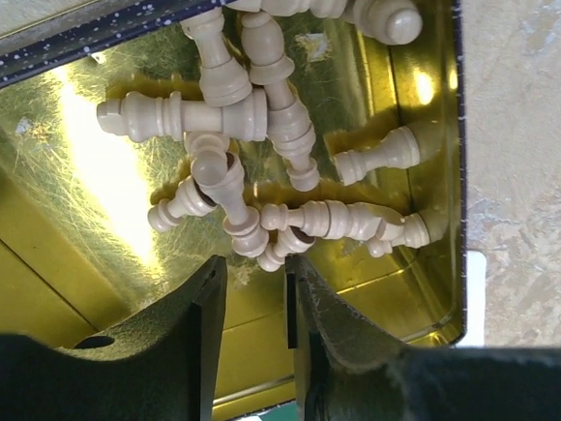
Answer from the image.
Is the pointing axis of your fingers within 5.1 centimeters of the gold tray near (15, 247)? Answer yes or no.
No
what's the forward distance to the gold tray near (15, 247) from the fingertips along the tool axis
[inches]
0.6 inches.
